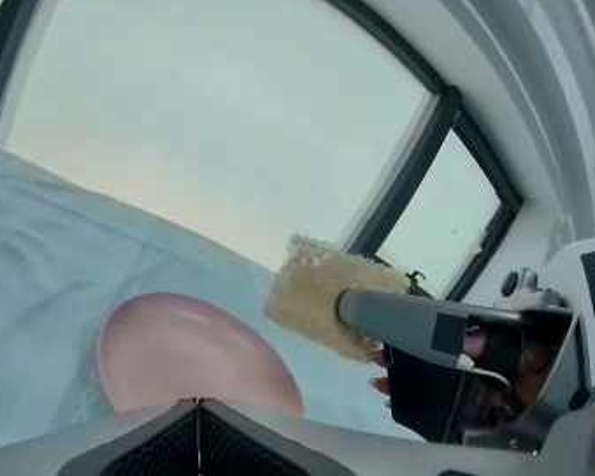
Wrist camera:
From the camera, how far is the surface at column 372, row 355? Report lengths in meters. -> 0.173 meters
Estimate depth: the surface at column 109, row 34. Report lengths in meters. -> 0.681 meters
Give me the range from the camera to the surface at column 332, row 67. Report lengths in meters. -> 1.039 meters
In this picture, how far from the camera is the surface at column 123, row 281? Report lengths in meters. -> 0.324 meters
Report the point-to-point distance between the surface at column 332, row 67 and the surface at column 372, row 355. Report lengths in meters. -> 1.157 meters
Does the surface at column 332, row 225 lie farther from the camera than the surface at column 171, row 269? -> yes
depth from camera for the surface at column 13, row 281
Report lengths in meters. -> 0.179 meters
